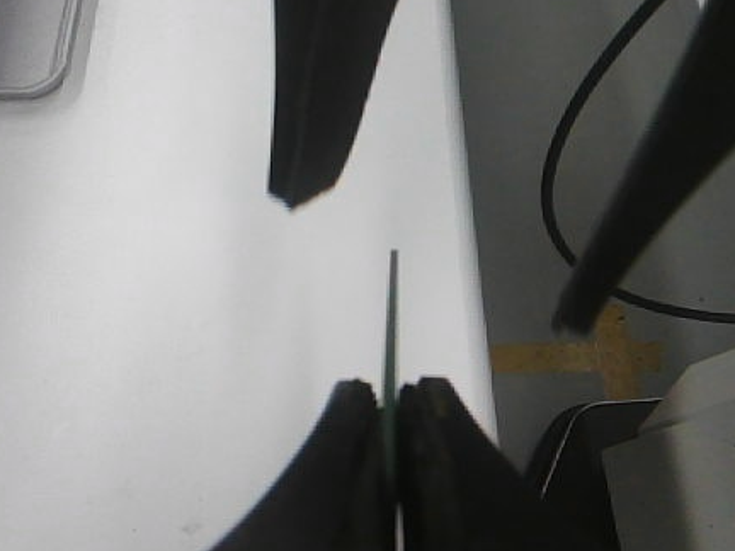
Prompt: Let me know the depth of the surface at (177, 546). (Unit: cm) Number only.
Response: 30.1

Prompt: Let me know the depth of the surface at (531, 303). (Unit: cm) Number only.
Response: 117.0

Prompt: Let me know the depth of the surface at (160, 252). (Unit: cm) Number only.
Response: 35.5

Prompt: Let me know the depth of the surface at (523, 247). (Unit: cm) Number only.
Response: 121.1

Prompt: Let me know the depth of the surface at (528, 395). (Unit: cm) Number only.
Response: 111.2

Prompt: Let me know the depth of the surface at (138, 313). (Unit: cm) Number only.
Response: 34.2

